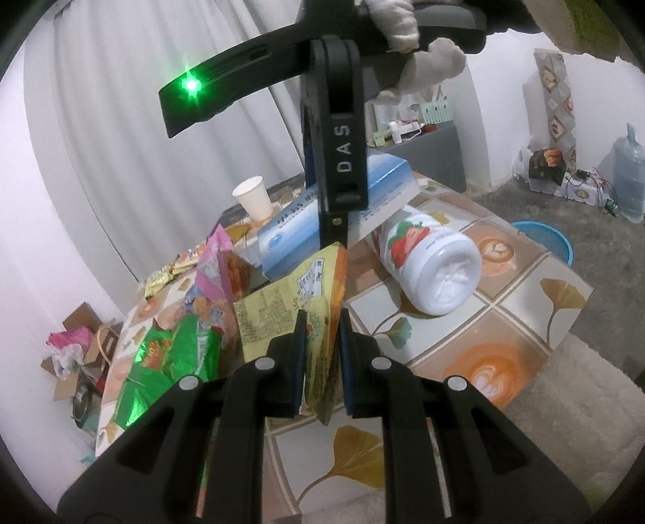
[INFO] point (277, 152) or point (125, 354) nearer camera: point (125, 354)
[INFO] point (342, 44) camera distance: 64 mm
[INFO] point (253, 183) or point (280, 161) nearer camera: point (253, 183)
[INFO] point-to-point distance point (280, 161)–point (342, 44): 1111 mm
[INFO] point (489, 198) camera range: 1104 mm
